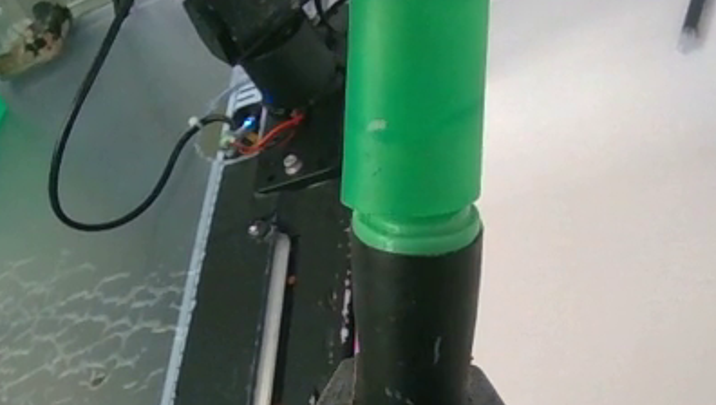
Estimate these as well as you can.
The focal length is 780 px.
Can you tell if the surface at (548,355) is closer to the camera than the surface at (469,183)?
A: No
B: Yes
A

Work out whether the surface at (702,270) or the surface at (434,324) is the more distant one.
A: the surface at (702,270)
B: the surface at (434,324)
A

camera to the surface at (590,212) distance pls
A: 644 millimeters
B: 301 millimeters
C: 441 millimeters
C

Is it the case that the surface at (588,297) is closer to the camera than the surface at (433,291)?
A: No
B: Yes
A

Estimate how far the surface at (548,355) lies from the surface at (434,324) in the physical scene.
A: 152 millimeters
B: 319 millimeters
B

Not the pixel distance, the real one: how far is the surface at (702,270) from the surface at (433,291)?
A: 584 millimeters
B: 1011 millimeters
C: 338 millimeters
C

